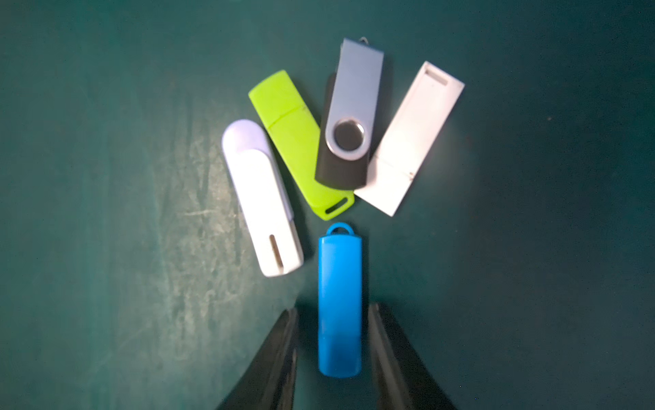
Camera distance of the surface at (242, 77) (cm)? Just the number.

10.1

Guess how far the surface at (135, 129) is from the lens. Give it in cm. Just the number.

10.2

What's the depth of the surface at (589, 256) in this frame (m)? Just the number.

0.094

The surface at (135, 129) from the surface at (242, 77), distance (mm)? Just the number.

52

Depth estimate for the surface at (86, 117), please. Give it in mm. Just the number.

103

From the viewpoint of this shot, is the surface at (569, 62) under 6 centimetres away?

no

